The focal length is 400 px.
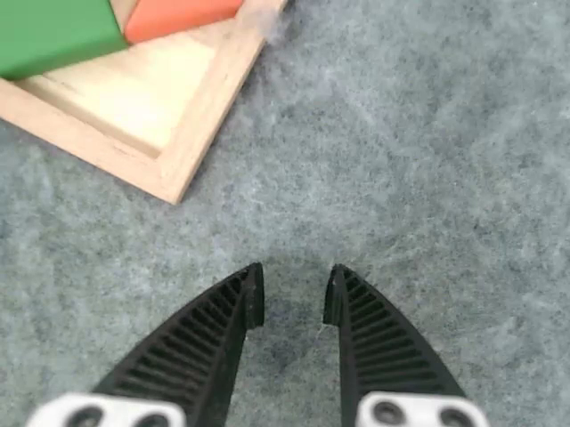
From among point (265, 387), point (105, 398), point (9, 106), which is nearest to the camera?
point (105, 398)

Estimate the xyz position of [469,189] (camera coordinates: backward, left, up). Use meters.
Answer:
(-0.143, -0.062, 0.009)

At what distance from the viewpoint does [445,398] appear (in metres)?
0.078

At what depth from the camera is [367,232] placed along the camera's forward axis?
13.8 cm

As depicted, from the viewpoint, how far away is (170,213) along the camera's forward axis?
0.129 metres

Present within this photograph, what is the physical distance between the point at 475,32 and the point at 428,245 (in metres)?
0.077

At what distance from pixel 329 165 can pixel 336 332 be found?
0.057m

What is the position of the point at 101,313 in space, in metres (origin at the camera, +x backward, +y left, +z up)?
(-0.126, 0.061, -0.031)

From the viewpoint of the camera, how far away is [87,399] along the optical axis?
0.237 ft

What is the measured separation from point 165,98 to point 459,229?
0.108 m

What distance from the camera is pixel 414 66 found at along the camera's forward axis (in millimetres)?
139

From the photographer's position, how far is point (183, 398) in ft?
0.258

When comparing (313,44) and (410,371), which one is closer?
(410,371)

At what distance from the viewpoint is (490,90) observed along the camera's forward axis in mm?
143

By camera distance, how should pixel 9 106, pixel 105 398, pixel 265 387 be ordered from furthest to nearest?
1. pixel 265 387
2. pixel 9 106
3. pixel 105 398

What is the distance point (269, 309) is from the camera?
133 mm

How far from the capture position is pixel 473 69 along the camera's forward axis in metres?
0.142

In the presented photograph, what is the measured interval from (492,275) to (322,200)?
2.69 inches

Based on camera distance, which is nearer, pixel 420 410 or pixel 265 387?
pixel 420 410

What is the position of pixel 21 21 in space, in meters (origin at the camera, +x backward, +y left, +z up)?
(-0.113, 0.077, 0.054)

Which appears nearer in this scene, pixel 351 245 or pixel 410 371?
pixel 410 371

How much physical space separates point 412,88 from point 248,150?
61mm

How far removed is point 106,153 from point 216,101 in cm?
3.5
